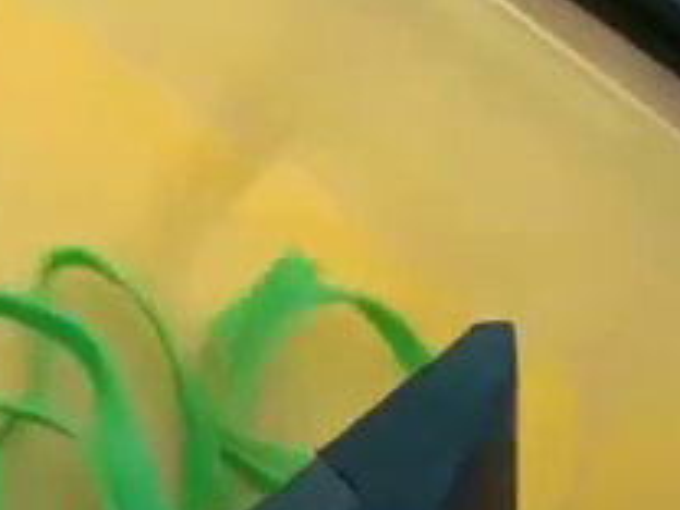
Looking from the camera, how much further away is the spot at <590, 4> than the spot at <302, 302> in centimeters? No need to be exact.
Answer: 9
Please report the distance between the lens and the spot at <44, 165>. In centimeters, please. No need to be exact.
Answer: 21
Length of the straight line joining the spot at <590, 4> and the spot at <662, 426> in centimeters? No need to be exact.
Answer: 13
Estimate the distance between the camera and the spot at <335, 348>. In centimeters, please. No need to be exact.
Answer: 22
Depth of the spot at <662, 426> from the viewer in centimeters? No need to be exact.
Answer: 23
Quick one: depth of the spot at <152, 129> in centimeters? No need to be exact.
Answer: 23
From where this photo was taken, how far away is the spot at <217, 348> in centimeters? No need to be exact.
Answer: 21
I'm wondering how far the spot at <44, 165> is from the spot at <217, 348>. In centimeters, please. No need to be exact.
Answer: 5
